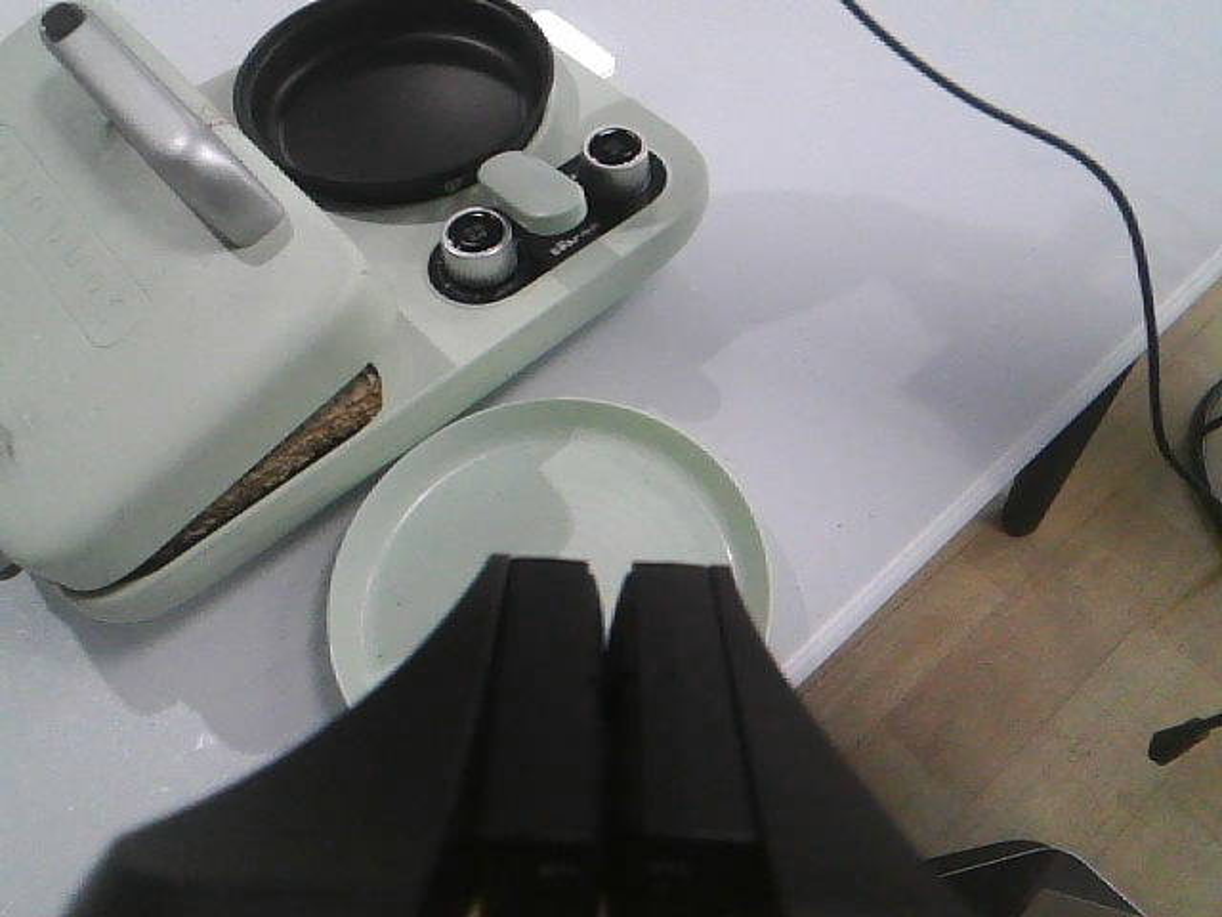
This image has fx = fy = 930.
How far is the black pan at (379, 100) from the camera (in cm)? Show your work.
Real size ≈ 15.8 cm
Edge pixels: (235, 102), (545, 102)
Size in pixels = 545 - 235 = 310 px
Distance = focal length * real size / size in pixels = 930 * 15.8 / 310 = 47.4 cm
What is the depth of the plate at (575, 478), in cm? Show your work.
Real size ≈ 17.7 cm
Edge pixels: (335, 570), (743, 499)
Size in pixels = sqrt((743 - 335)^2 + (570 - 499)^2) = 414 px
Distance = focal length * real size / size in pixels = 930 * 17.7 / 414 = 39.8 cm
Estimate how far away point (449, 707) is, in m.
0.08
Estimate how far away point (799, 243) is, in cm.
51.7
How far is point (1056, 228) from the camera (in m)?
0.52
